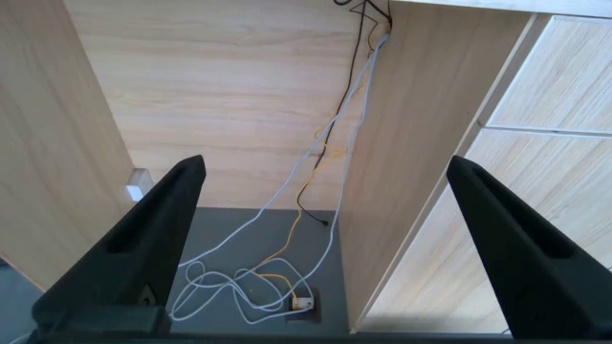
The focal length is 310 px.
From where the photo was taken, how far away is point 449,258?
0.590 metres

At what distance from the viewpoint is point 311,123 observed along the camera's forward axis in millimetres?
954

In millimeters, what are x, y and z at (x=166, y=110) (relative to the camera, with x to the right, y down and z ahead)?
(-399, -206, 921)

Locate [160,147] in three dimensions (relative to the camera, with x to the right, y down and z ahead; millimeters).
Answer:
(-464, -109, 1022)

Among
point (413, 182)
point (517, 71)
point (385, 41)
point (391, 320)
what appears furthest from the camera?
point (391, 320)

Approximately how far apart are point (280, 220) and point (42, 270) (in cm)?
69.5

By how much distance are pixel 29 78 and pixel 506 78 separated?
826 mm

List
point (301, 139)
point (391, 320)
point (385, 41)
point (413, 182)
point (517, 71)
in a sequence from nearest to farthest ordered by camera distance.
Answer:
point (517, 71)
point (413, 182)
point (385, 41)
point (391, 320)
point (301, 139)

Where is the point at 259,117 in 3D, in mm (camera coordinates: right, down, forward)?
(-136, -189, 940)

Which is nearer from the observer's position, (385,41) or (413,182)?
(413,182)

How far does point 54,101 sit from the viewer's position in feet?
2.328

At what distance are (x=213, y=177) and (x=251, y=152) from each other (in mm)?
192

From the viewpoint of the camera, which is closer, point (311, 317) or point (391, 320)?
point (391, 320)

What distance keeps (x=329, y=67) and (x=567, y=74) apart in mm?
574

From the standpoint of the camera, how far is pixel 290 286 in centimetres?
106.3

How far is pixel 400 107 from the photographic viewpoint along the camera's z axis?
64.1 centimetres

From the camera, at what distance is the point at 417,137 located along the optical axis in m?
0.558

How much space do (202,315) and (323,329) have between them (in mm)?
377

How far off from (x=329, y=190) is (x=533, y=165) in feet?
2.563

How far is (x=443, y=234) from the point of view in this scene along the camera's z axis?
0.536 meters

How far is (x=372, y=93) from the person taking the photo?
831mm

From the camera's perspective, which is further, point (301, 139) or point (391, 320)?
point (301, 139)

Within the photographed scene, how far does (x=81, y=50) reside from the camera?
785mm
